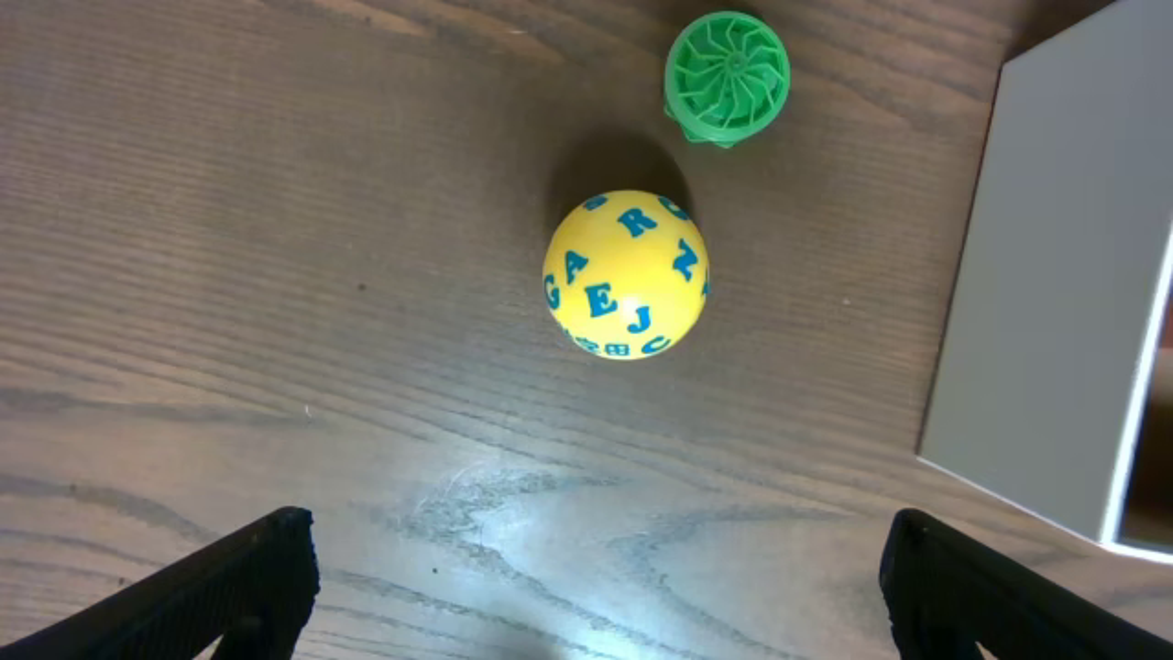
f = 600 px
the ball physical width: 6.0 centimeters
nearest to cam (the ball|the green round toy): the ball
